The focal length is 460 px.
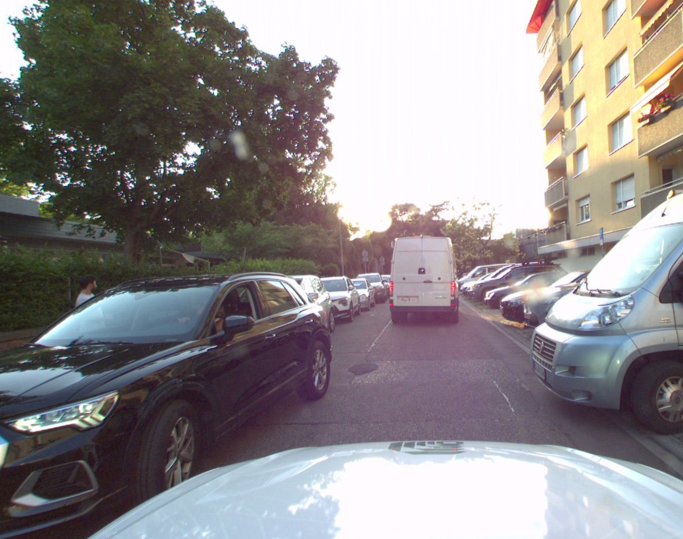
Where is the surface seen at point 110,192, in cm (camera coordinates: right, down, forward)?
(-657, -223, 1479)

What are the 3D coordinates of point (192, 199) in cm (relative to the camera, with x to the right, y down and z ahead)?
(-393, -190, 1347)

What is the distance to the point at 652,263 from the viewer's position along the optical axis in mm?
4030

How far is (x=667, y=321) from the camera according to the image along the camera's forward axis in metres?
3.86

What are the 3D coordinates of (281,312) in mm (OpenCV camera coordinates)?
(-609, 465, 5168)

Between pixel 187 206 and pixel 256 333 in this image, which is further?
pixel 187 206

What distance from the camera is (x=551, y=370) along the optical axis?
458cm

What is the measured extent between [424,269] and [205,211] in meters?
8.02

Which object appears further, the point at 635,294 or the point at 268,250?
the point at 268,250

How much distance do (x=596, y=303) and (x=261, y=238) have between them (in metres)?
29.4

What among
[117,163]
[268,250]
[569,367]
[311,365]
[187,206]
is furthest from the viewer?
[268,250]

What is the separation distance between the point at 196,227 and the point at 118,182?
20.1ft

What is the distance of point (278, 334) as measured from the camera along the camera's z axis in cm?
484

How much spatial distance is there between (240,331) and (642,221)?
4.75 metres

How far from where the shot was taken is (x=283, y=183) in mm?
17603

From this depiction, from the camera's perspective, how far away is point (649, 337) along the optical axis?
387 centimetres

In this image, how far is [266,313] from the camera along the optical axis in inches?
196

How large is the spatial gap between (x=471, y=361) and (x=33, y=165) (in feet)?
43.1

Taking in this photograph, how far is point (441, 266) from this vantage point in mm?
12772

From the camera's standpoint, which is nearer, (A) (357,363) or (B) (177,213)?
(A) (357,363)

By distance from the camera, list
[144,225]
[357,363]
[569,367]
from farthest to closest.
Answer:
[144,225], [357,363], [569,367]

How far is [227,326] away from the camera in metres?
4.07

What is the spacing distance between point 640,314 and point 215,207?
14.4 meters
